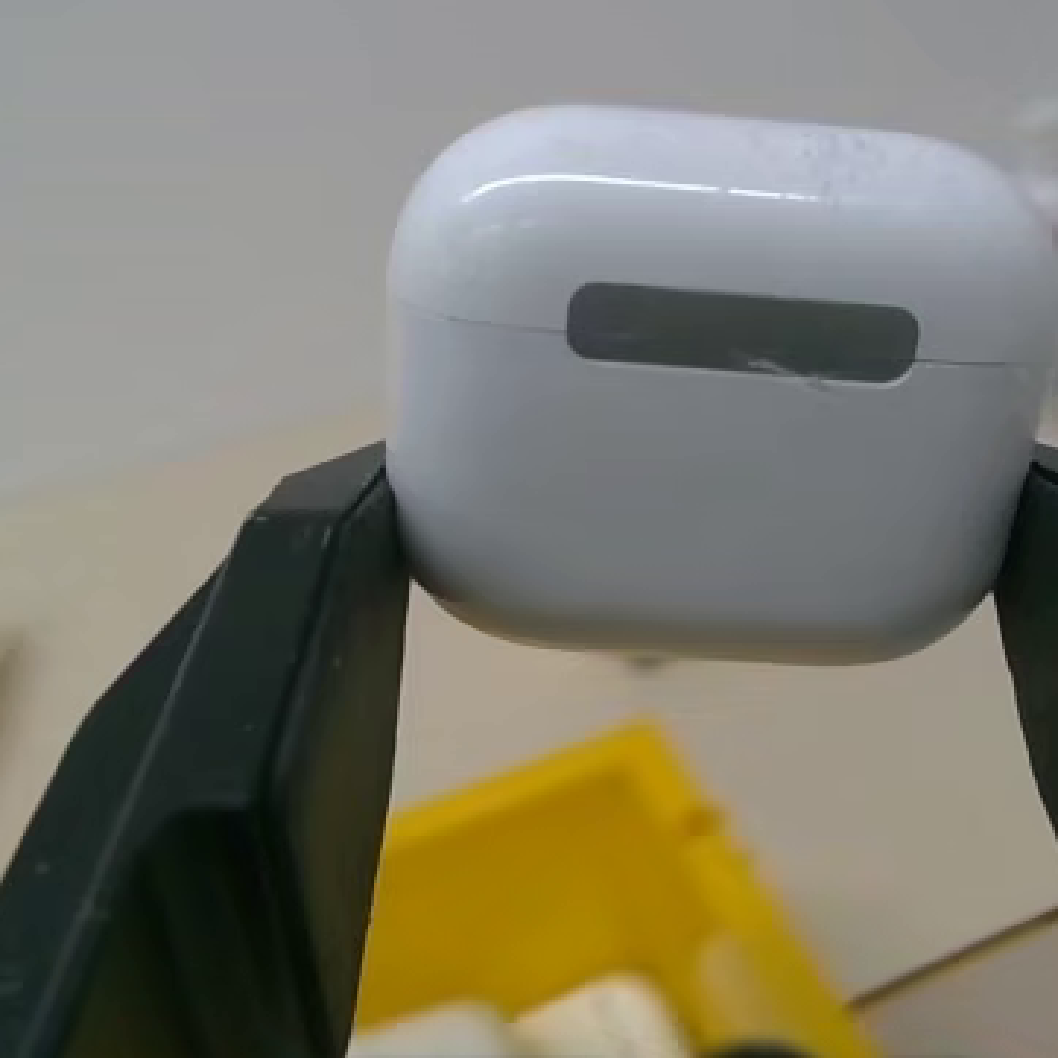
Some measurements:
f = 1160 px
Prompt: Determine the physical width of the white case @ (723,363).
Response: 4.7 centimetres

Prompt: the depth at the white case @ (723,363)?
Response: 8.1 centimetres

